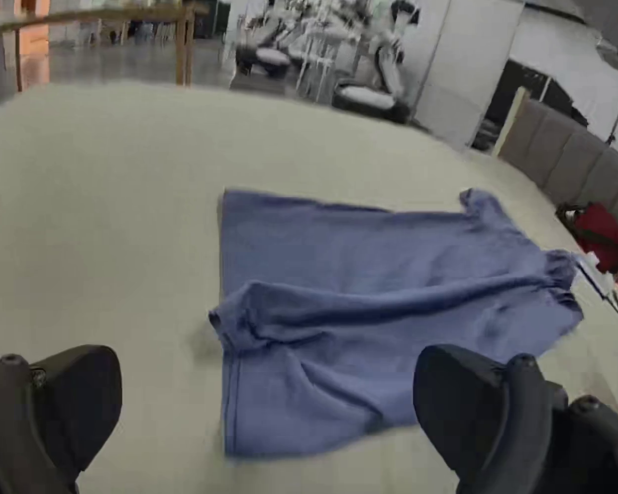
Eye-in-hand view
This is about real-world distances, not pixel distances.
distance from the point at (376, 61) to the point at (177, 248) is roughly 103.6 inches
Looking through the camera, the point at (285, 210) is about 14.6 inches away.
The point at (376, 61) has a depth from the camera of 85.0 inches.
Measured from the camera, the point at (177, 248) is 10.9 inches away.
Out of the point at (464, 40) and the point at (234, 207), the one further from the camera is the point at (464, 40).
